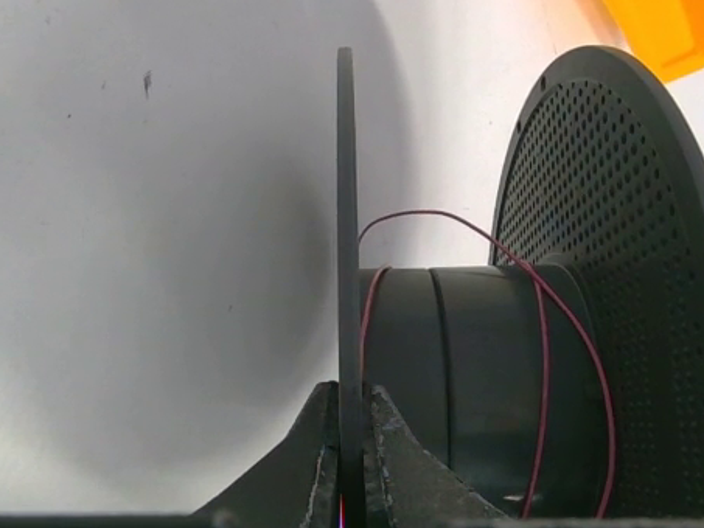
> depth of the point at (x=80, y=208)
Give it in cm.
20.6 cm.
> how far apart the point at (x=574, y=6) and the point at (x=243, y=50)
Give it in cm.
20.7 cm.
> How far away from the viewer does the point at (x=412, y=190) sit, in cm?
31.2 cm.
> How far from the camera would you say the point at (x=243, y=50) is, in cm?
22.9 cm.
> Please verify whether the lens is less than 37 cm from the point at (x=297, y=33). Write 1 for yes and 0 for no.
1
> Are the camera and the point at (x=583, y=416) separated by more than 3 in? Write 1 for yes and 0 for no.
1
